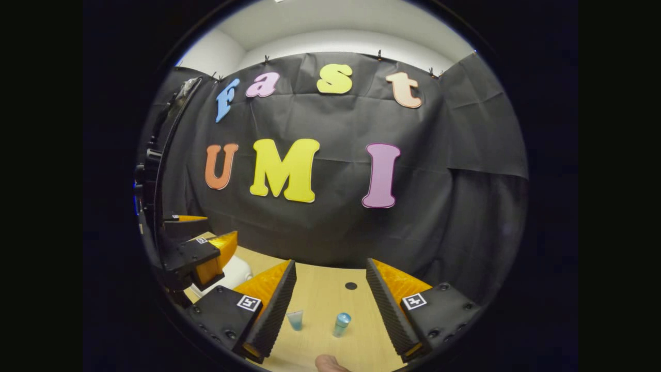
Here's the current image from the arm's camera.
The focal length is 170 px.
> Pixel column 308, row 226 to the light wooden counter at column 325, row 300, how far? No need to be exact.
That's roughly 16 inches.
> the depth at pixel column 308, row 226? No need to be exact.
The camera is 31 inches from pixel column 308, row 226.
> Range to the light wooden counter at column 325, row 300? No need to be exact.
22 inches.
> camera to pixel column 293, row 242 longer than camera to pixel column 382, row 145?
Yes
